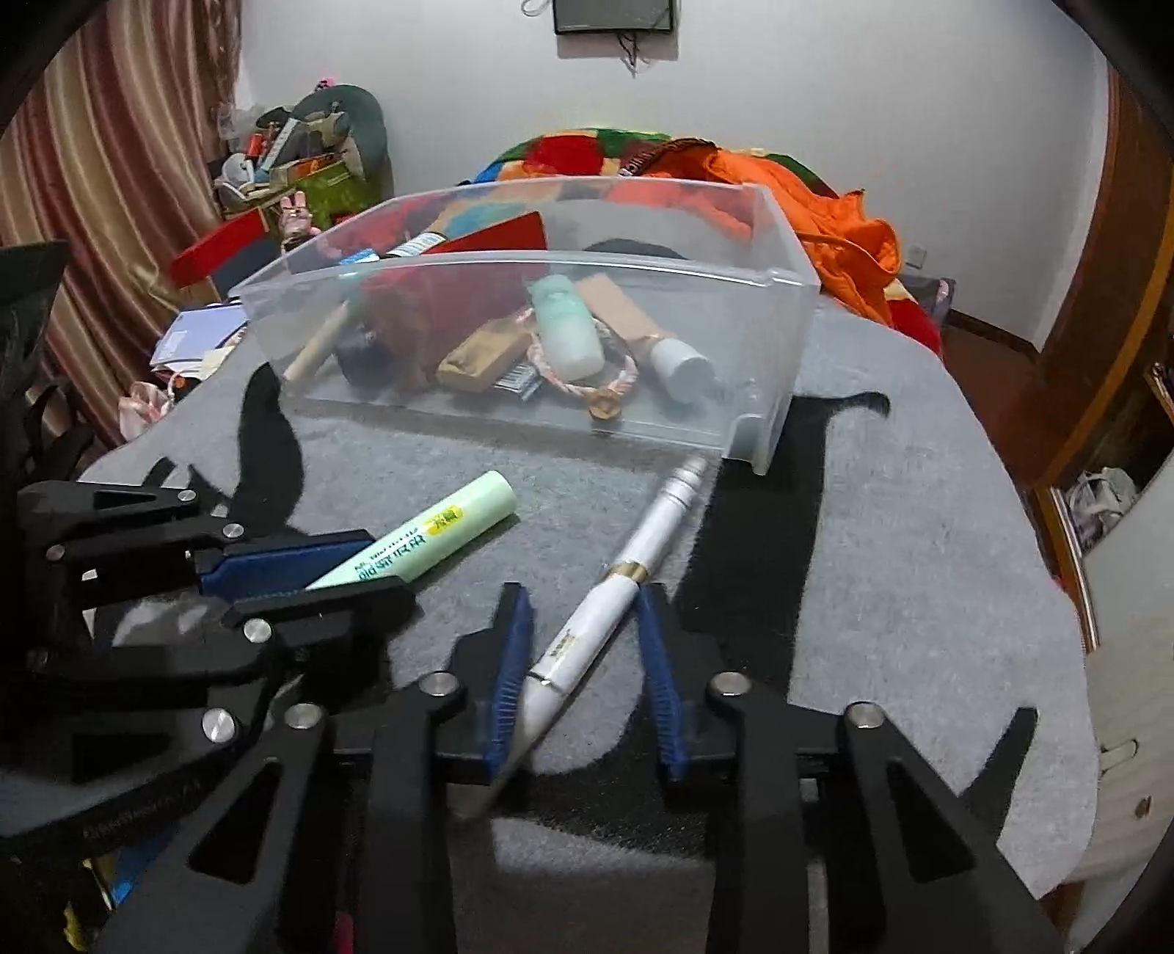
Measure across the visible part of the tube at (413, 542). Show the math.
True size ≈ 1.6 cm
Edge pixels: (402, 524), (431, 569)
Size in the image = sqrt((431 - 402)^2 + (569 - 524)^2) = 54 px
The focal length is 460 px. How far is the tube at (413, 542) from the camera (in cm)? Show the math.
Distance from the camera = focal length * true size / size in the image = 460 * 1.6 / 54 = 13.6 cm
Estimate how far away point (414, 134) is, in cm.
132.7
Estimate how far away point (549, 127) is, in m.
1.29
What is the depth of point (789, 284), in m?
0.10
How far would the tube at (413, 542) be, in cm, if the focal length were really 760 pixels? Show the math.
Distance from the camera = focal length * true size / size in the image = 760 * 1.6 / 54 = 22.5 cm
